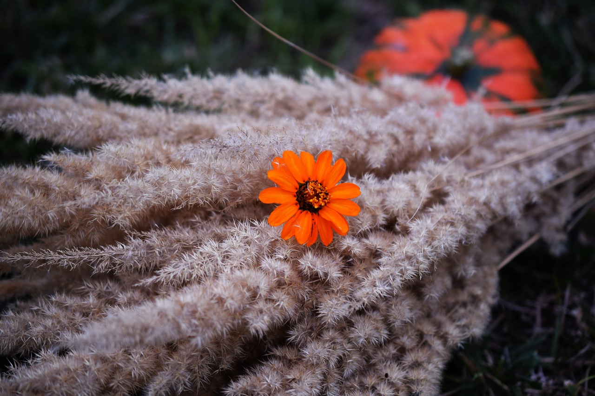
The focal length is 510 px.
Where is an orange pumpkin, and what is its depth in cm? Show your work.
Location: (457, 56)
Opposite edges: (375, 42), (539, 69)
Apparent span = √((539 − 375)² + (69 − 42)²) = 166 px
Real span ≈ 14.3 cm
Distance from the camera = focal length × real span ÷ apparent span = 510 × 14.3 ÷ 166 = 43.9 cm
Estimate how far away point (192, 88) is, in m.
0.310
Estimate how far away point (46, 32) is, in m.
0.471
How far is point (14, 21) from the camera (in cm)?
45.4
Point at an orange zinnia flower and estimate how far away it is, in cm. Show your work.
Location: (309, 197)
Opposite edges: (280, 158), (339, 233)
Apparent span = √((339 − 280)² + (233 − 158)²) = 95 px
Real span ≈ 5.0 cm
Distance from the camera = focal length × real span ÷ apparent span = 510 × 5.0 ÷ 95 = 26.8 cm
